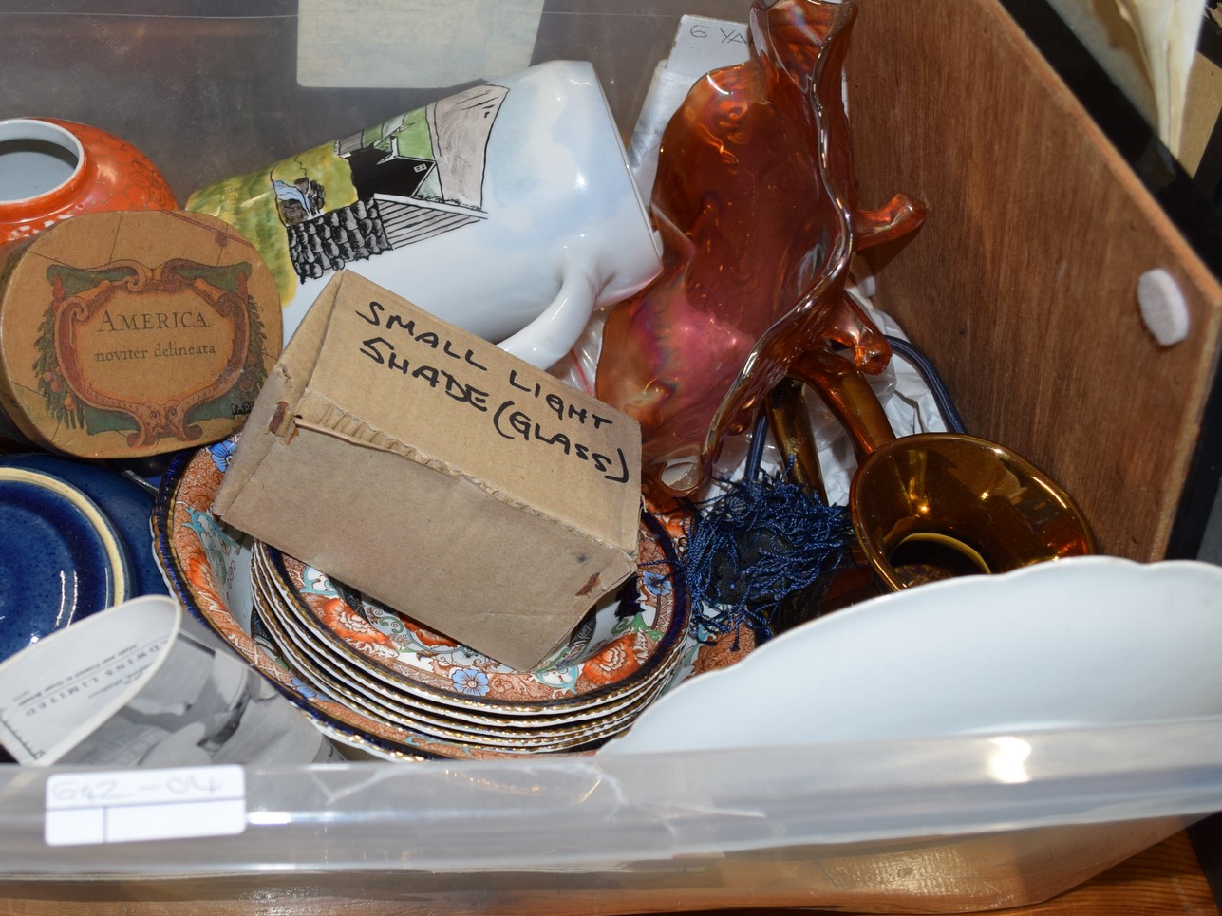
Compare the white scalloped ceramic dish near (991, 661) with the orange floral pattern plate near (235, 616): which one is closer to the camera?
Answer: the white scalloped ceramic dish
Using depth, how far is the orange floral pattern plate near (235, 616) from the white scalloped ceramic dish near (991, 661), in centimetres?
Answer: approximately 25.6 cm
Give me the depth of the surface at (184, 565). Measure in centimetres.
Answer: approximately 60.6 cm
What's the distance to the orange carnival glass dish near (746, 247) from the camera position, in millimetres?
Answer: approximately 656 mm
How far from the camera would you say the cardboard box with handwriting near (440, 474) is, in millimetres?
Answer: approximately 556 mm
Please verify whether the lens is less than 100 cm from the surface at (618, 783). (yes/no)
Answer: yes
